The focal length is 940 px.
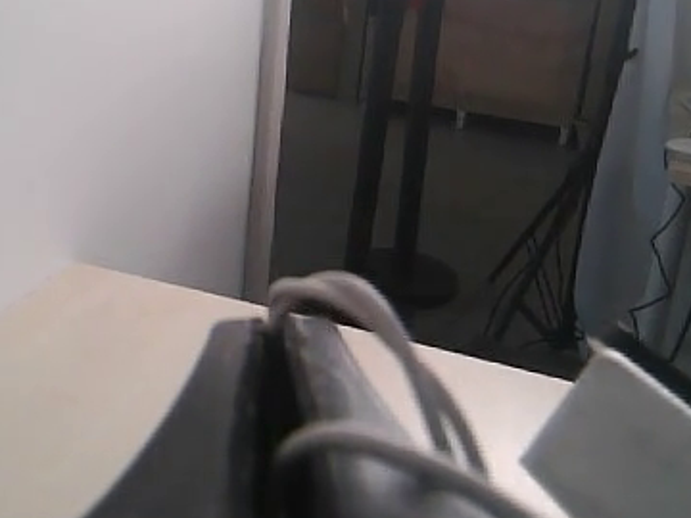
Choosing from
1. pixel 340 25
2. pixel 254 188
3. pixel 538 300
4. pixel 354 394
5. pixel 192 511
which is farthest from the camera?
pixel 340 25

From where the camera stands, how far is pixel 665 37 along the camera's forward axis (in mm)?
2105

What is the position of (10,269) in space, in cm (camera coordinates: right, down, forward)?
(-31.5, 1.1, 87.6)

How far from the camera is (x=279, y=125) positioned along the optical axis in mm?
1472

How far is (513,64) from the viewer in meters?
3.77

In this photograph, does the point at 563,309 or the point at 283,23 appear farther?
the point at 563,309

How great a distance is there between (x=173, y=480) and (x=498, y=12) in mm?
3800

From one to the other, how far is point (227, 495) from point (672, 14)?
86.80 inches

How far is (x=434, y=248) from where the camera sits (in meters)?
3.10

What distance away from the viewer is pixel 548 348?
247.6cm

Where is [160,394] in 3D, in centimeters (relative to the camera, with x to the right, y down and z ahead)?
(-15.3, 11.1, 79.1)

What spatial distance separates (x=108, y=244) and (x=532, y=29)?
116.73 inches

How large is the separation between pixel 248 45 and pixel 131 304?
1.833 ft

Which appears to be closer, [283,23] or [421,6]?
[283,23]

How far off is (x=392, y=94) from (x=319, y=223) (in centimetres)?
69.8

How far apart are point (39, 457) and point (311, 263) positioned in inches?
86.05

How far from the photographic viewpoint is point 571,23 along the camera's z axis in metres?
3.68

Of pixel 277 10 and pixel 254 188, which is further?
pixel 254 188

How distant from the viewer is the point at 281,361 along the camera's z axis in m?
0.10

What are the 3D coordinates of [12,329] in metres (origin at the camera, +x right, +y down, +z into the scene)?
(-0.303, 0.064, 0.854)

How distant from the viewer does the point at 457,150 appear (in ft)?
13.31

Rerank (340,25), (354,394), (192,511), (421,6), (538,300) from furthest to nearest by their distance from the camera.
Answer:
(340,25), (538,300), (421,6), (354,394), (192,511)

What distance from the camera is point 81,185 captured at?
0.97 metres
